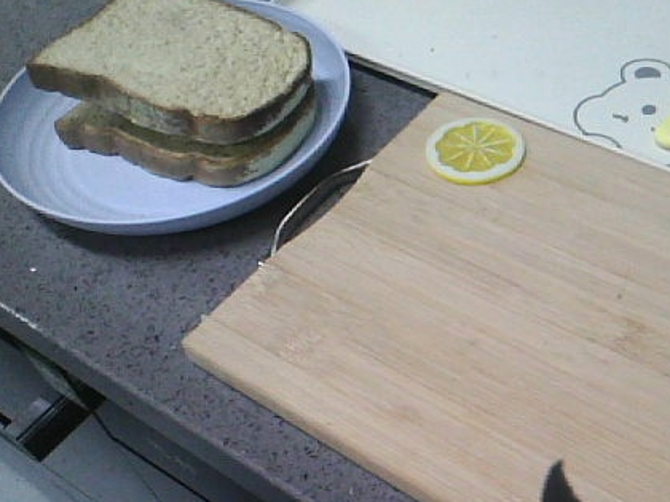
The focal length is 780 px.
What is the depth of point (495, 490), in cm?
33.6
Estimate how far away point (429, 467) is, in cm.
34.5
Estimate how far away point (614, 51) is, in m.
0.54
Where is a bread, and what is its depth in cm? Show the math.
Pixel: (197, 67)
Edge pixels: (75, 28), (300, 103)
Span in the image = sqrt((300 - 75)^2 + (103 - 28)^2) = 237 px
Real span: about 14.4 cm
Distance from the camera = focal length * real span / span in the image = 780 * 14.4 / 237 = 47.4 cm
